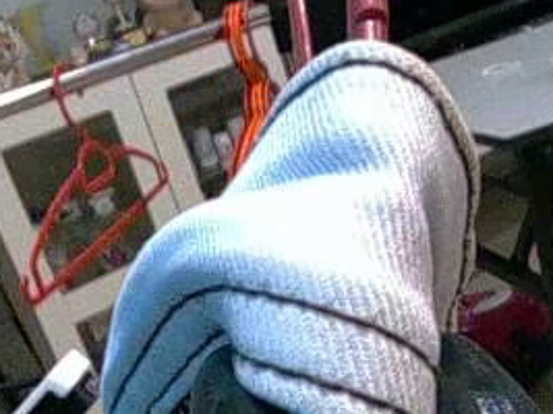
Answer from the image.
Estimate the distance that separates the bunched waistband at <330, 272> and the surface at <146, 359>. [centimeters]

4.0 cm

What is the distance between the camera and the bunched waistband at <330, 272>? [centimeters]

6.9 cm

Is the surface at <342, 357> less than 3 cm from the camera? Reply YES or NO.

NO

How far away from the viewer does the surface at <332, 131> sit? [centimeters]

8.1 cm

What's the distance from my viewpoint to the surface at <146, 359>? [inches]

4.0 in

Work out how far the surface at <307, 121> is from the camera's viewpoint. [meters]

0.084 m

